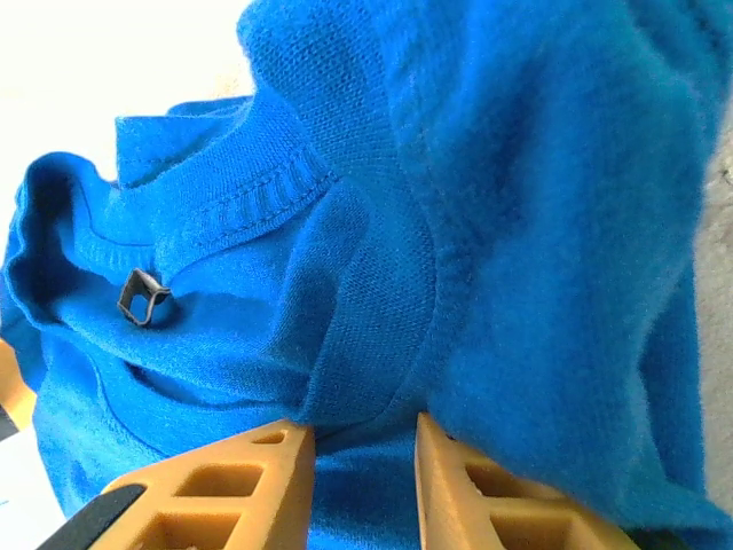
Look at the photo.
[INFO] L/R of the blue cloth near (439, 220) w.r.t. gripper: Right
[INFO] the blue cloth near (439, 220) observed depth: 7.4 centimetres
